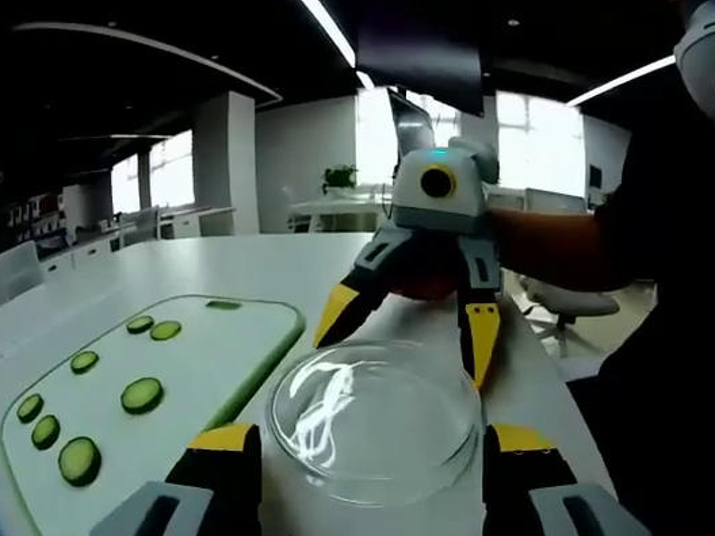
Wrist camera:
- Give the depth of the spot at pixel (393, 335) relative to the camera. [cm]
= 22.3
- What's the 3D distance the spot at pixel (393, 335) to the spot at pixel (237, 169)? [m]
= 4.591
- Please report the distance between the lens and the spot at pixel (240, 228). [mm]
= 4262
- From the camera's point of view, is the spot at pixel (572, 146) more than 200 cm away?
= Yes.
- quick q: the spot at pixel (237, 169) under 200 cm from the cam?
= No.
